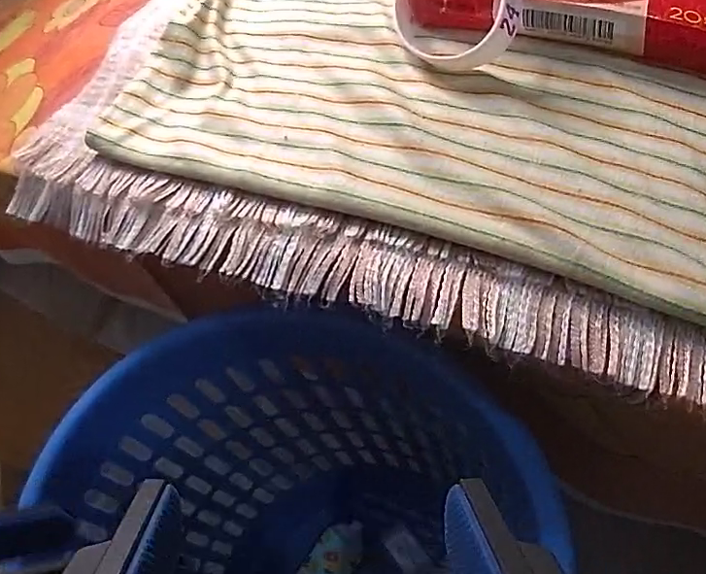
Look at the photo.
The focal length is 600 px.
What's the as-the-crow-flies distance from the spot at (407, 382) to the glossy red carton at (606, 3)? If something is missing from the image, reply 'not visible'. About 17.9 centimeters
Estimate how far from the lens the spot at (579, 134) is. About 19.4 centimeters
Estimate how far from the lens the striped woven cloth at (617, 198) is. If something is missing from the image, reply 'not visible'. About 17.7 centimeters
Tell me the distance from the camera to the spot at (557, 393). About 18.0 centimeters
